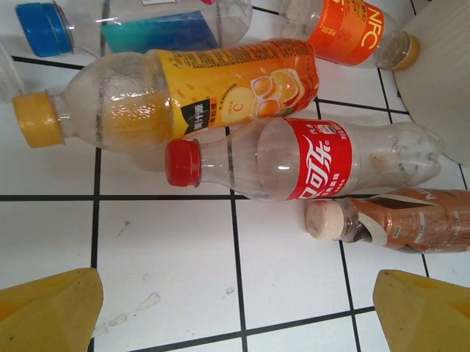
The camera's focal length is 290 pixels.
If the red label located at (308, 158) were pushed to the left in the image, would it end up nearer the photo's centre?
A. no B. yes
B
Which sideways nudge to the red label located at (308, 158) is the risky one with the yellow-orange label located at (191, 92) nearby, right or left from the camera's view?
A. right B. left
B
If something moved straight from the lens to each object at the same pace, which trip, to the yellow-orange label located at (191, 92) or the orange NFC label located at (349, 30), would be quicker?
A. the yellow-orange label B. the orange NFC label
A
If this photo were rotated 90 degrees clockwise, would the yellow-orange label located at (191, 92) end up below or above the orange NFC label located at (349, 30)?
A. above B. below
A
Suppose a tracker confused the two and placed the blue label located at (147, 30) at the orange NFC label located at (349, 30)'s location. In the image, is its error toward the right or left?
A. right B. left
A
